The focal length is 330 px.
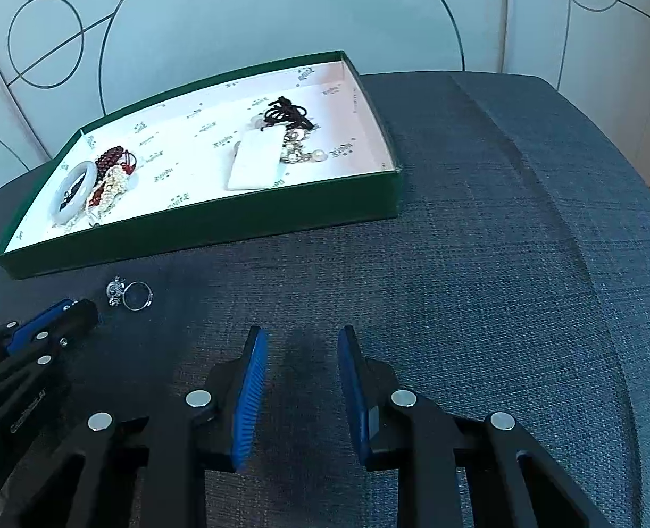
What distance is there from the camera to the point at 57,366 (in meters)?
0.100

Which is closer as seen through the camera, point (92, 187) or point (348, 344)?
point (348, 344)

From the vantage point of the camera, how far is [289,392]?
134 mm

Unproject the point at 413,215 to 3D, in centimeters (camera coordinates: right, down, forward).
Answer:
(5.2, -2.8, 18.5)

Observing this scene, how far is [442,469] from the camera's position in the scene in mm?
54

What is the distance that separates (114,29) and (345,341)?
436mm

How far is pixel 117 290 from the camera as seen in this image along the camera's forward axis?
0.163m

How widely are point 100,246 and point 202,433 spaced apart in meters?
0.172

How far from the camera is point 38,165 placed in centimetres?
39.1

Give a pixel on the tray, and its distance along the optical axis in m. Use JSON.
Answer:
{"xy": [196, 226], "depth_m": 0.174}

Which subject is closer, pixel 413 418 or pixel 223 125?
pixel 413 418

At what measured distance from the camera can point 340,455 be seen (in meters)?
0.115

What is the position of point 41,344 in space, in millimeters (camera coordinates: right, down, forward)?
(-131, 39, 106)

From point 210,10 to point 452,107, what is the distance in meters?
0.285

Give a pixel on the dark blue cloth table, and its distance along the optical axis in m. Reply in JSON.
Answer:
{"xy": [515, 258], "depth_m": 0.159}

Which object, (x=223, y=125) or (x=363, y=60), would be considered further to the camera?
(x=363, y=60)

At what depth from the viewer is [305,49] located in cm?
32.7

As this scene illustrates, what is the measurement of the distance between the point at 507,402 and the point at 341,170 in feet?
0.563

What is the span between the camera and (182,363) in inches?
5.76
